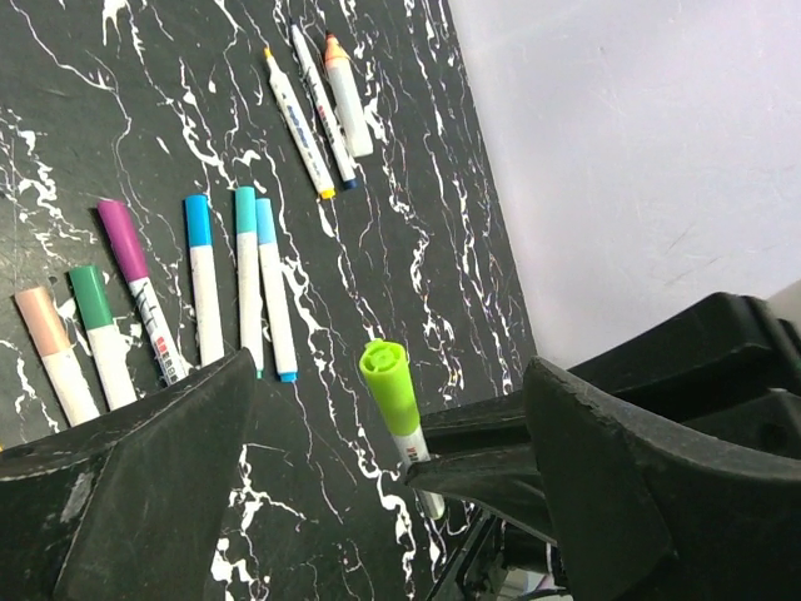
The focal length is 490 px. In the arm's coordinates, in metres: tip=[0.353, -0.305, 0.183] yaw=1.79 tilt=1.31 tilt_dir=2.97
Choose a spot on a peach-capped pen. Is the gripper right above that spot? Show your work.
Peach-capped pen: pixel (34, 301)
Where the gripper would land: (125, 384)
Gap right in the image ≈ -0.044 m
Gap up in the image ≈ 0.034 m
Image right, in the arm's axes = (cos(yaw), sin(yaw)) = (cos(1.79), sin(1.79)) = (-0.217, 0.976)
Image up, in the arm's axes = (-sin(yaw), cos(yaw)) = (-0.976, -0.217)
Move = gap right · image right + gap up · image up = -0.044 · (-0.217, 0.976) + 0.034 · (-0.976, -0.217) = (-0.024, -0.050) m
Goal = tip + move = (0.353, -0.305) + (-0.024, -0.050) = (0.329, -0.355) m
Distance to move = √((-0.024)² + (-0.050)²) = 0.055 m
Lined up (within 0.02 m)? 0.055 ≥ 0.02, so no
